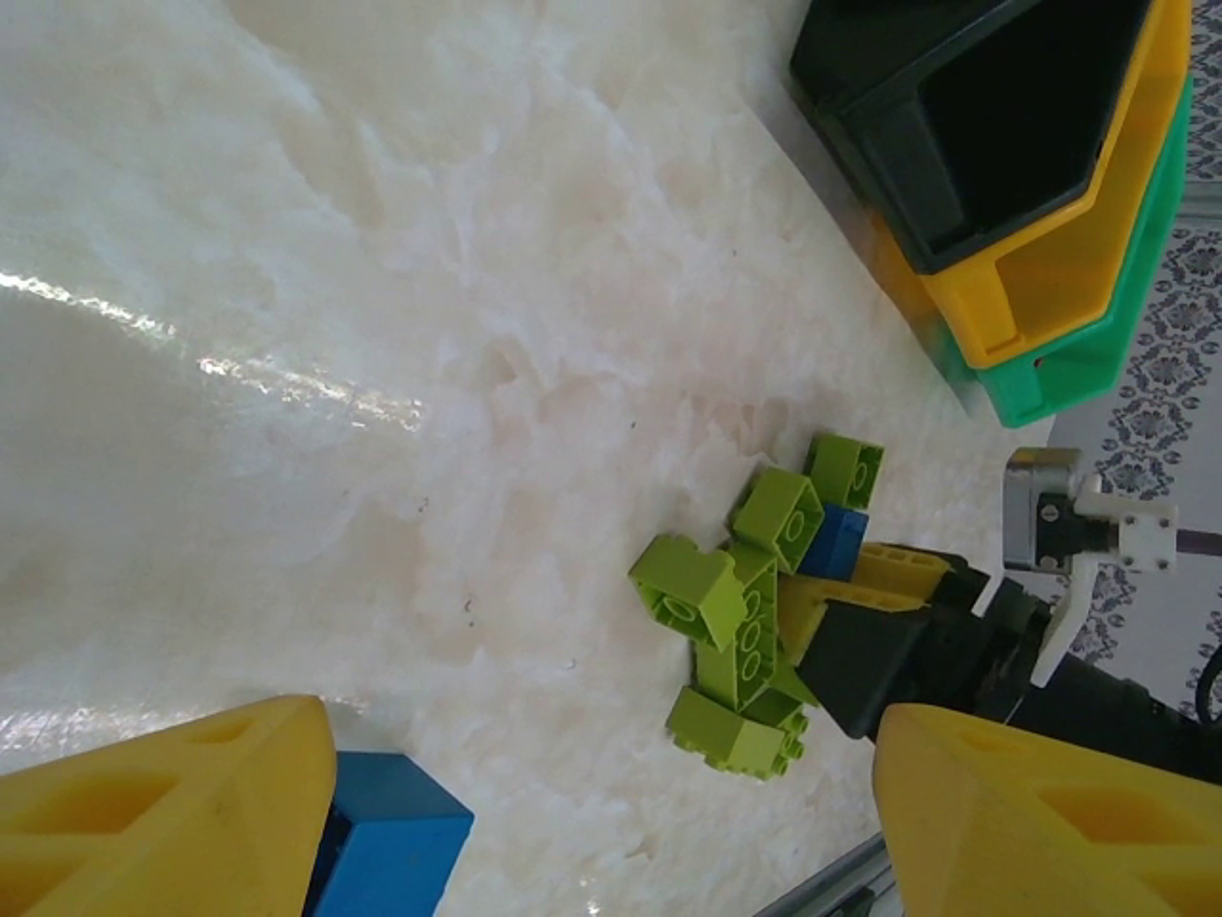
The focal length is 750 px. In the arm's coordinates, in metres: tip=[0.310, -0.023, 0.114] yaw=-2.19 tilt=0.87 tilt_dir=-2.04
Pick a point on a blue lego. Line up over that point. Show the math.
Blue lego: pixel (396, 831)
Spot straight below the gripper: (239, 521)
Offset right in the image ≈ 0.011 m
Offset up in the image ≈ -0.072 m
Image right, in the arm's axes = (cos(yaw), sin(yaw)) = (cos(-2.19), sin(-2.19)) = (-0.580, -0.814)
Image up, in the arm's axes = (-sin(yaw), cos(yaw)) = (0.814, -0.580)
Move = offset right × image right + offset up × image up = 0.011 × (-0.580, -0.814) + (-0.072) × (0.814, -0.580) = (-0.065, 0.033) m
New position = tip + move = (0.310, -0.023) + (-0.065, 0.033) = (0.245, 0.010) m
Length of the move = √((-0.065)² + 0.033²) = 0.073 m
Lined up before the move (within 0.02 m)? 0.073 ≥ 0.02, so no
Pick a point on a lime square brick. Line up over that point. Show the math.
Lime square brick: pixel (778, 520)
Spot straight below the gripper: (239, 521)
Offset right in the image ≈ 0.194 m
Offset up in the image ≈ -0.055 m
Image right, in the arm's axes = (cos(yaw), sin(yaw)) = (cos(-2.19), sin(-2.19)) = (-0.580, -0.814)
Image up, in the arm's axes = (-sin(yaw), cos(yaw)) = (0.814, -0.580)
Move = offset right × image right + offset up × image up = 0.194 × (-0.580, -0.814) + (-0.055) × (0.814, -0.580) = (-0.157, -0.126) m
New position = tip + move = (0.310, -0.023) + (-0.157, -0.126) = (0.153, -0.149) m
Length of the move = √((-0.157)² + (-0.126)²) = 0.201 m
Lined up before the move (within 0.02 m)? 0.201 ≥ 0.02, so no
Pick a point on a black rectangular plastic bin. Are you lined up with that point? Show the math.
Black rectangular plastic bin: pixel (961, 109)
Spot straight below the gripper: (239, 521)
Offset right in the image ≈ 0.313 m
Offset up in the image ≈ 0.103 m
Image right, in the arm's axes = (cos(yaw), sin(yaw)) = (cos(-2.19), sin(-2.19)) = (-0.580, -0.814)
Image up, in the arm's axes = (-sin(yaw), cos(yaw)) = (0.814, -0.580)
Move = offset right × image right + offset up × image up = 0.313 × (-0.580, -0.814) + 0.103 × (0.814, -0.580) = (-0.098, -0.315) m
New position = tip + move = (0.310, -0.023) + (-0.098, -0.315) = (0.212, -0.338) m
Length of the move = √((-0.098)² + (-0.315)²) = 0.330 m
Lined up (within 0.02 m)? 0.330 ≥ 0.02, so no
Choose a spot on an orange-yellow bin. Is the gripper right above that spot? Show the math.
Orange-yellow bin: pixel (1037, 285)
Spot straight below the gripper: (239, 521)
Offset right in the image ≈ 0.407 m
Offset up in the image ≈ 0.024 m
Image right, in the arm's axes = (cos(yaw), sin(yaw)) = (cos(-2.19), sin(-2.19)) = (-0.580, -0.814)
Image up, in the arm's axes = (-sin(yaw), cos(yaw)) = (0.814, -0.580)
Move = offset right × image right + offset up × image up = 0.407 × (-0.580, -0.814) + 0.024 × (0.814, -0.580) = (-0.217, -0.345) m
New position = tip + move = (0.310, -0.023) + (-0.217, -0.345) = (0.093, -0.368) m
Length of the move = √((-0.217)² + (-0.345)²) = 0.408 m
Lined up (within 0.02 m)? 0.408 ≥ 0.02, so no
